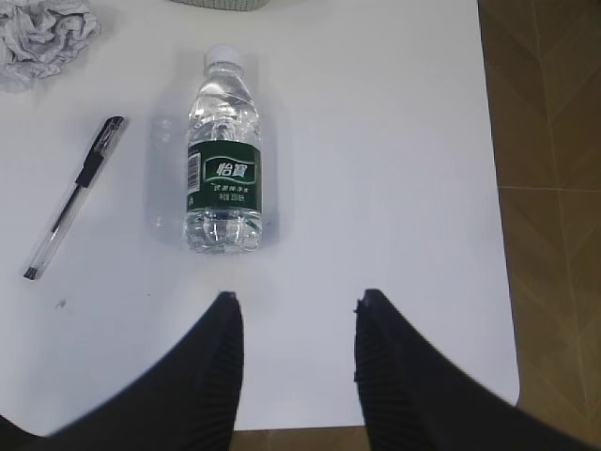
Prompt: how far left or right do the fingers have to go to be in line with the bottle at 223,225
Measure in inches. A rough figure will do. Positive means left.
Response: 2

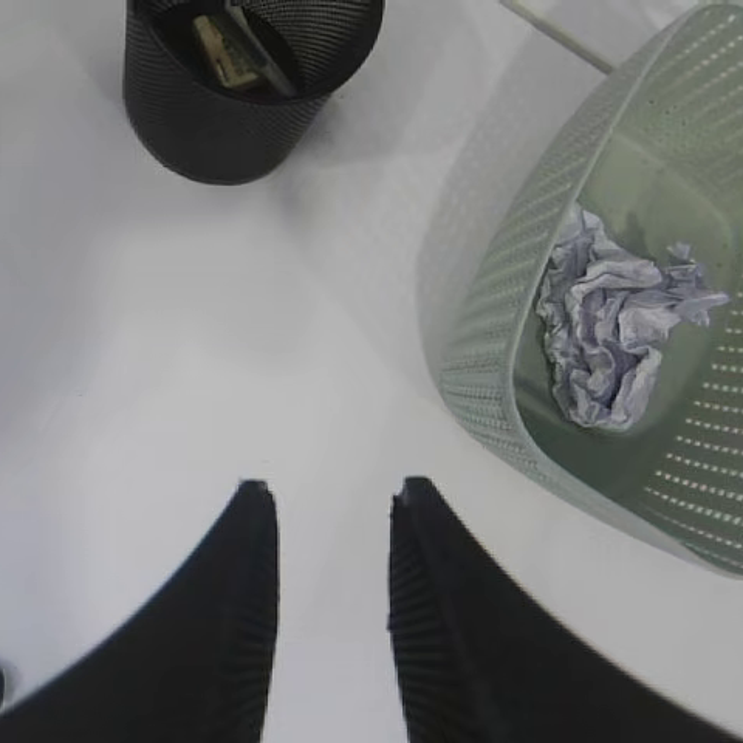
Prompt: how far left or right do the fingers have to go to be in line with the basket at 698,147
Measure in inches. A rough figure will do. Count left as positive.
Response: -7

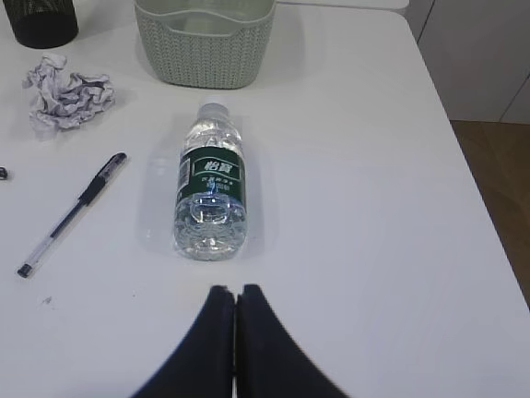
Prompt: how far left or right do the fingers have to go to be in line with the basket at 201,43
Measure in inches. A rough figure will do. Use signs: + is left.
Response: 1

